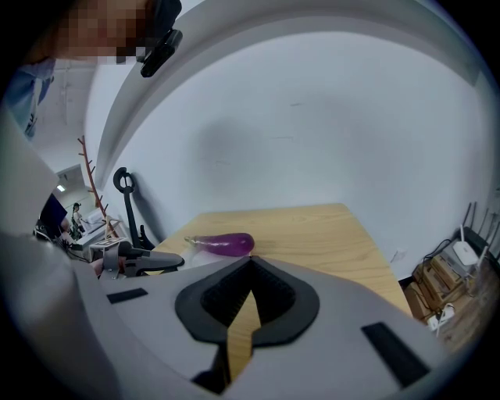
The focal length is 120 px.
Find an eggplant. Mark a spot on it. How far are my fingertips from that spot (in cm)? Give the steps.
Where the fingertips would meet: at (244, 253), depth: about 10.7 cm
Eggplant: at (223, 244), depth: about 22.3 cm
Forward = object depth - fingertip depth = 22.3 - 10.7 = 11.6 cm
Right of the fingertips: about -4.8 cm
Down from the fingertips: about 3.8 cm
Distance = sqrt(forward^2 + right^2 + down^2) = sqrt(11.6^2 + (-4.8)^2 + 3.8^2) = 13.1 cm
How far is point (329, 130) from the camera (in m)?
0.28
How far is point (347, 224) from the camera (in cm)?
23.2
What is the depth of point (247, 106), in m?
0.32
